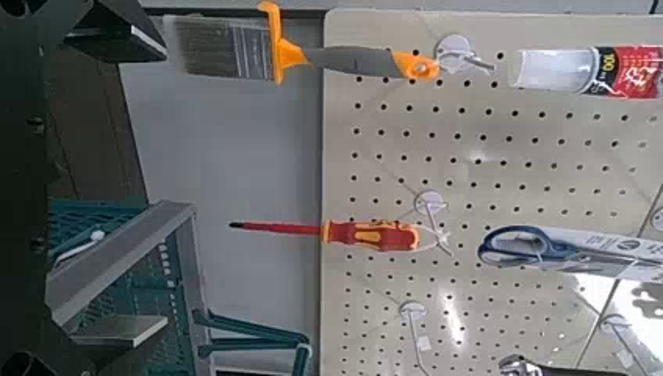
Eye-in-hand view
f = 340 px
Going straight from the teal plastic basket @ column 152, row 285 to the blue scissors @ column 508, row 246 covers 362 millimeters.
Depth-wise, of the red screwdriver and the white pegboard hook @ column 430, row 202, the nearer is the red screwdriver.
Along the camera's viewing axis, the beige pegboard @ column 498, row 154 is 393 millimeters out.
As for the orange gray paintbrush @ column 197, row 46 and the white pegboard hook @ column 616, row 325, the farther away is the white pegboard hook.
